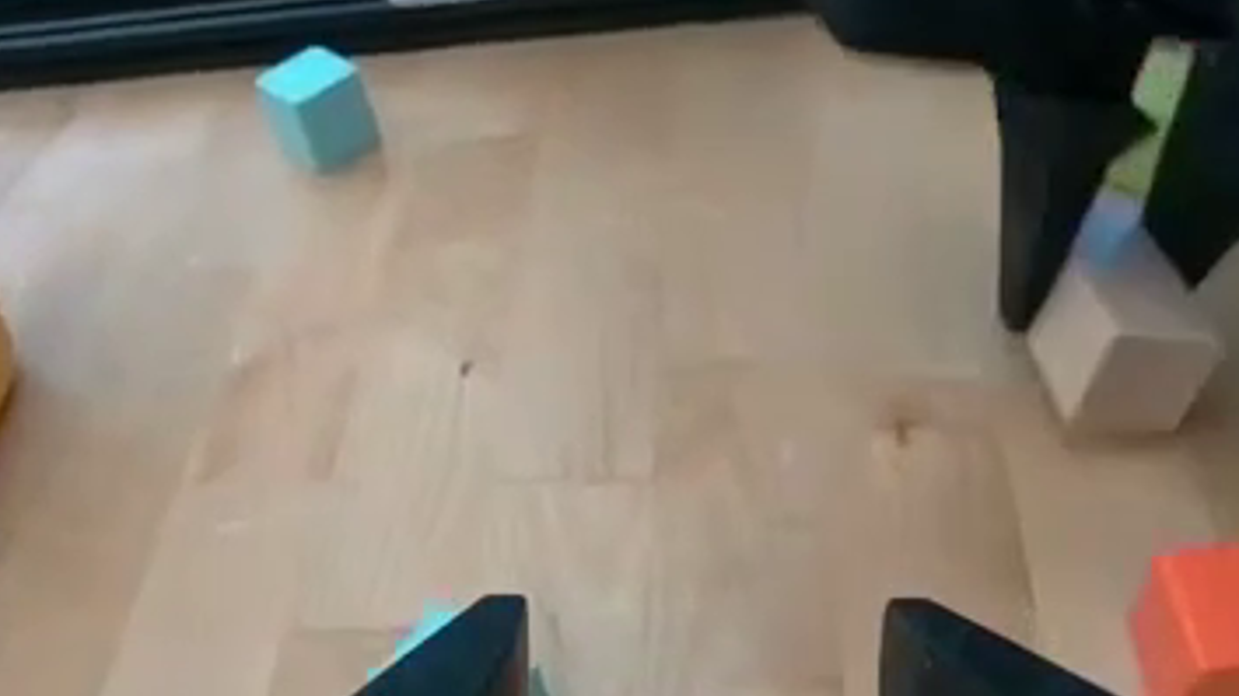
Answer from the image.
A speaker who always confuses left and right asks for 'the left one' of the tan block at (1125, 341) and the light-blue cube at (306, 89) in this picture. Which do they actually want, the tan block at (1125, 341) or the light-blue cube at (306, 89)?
The tan block.
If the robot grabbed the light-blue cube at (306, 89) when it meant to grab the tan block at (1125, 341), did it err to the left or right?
Left.
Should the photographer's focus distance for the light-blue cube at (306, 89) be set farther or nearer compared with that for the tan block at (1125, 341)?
Farther.
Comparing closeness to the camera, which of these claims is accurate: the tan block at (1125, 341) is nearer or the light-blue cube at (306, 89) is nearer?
The tan block is nearer.
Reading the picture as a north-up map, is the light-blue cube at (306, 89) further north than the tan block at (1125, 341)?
Yes.
